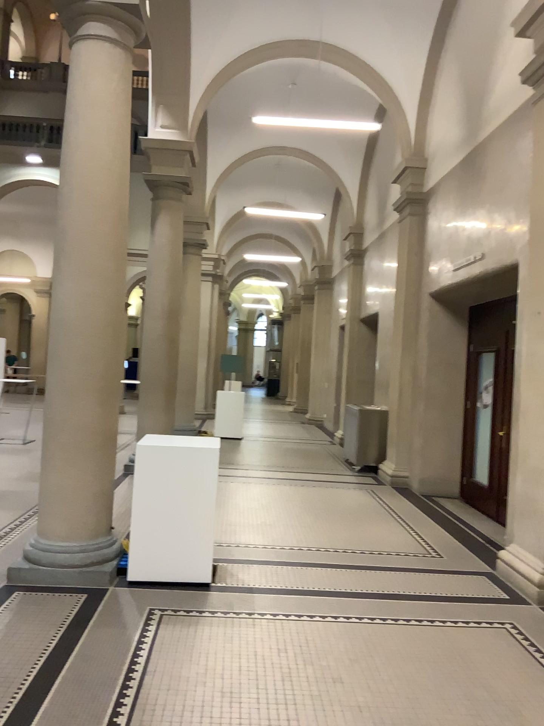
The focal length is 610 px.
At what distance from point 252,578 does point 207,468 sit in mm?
905

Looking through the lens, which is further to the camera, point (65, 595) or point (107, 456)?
point (107, 456)

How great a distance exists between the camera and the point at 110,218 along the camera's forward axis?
4453 mm

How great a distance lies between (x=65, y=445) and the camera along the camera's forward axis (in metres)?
4.30

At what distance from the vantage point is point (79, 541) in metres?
4.41

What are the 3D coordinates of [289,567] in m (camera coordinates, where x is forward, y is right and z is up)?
(4.77, 0.14, -1.67)

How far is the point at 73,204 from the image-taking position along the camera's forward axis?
441 centimetres

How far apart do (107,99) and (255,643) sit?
12.5 ft

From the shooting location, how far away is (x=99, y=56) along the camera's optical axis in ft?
14.4

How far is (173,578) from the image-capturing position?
4316mm

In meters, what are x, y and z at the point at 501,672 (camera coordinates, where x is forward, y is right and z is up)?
(3.32, 1.27, -1.74)

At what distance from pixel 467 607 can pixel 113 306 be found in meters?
3.34

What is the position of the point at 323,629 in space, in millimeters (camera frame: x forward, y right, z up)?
(3717, 320, -1685)

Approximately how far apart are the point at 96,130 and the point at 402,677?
4.06 metres

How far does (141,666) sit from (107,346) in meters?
2.24

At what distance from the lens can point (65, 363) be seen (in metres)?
4.32

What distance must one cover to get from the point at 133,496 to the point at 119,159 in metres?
2.46

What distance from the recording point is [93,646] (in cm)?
333

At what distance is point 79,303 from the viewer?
4379 millimetres
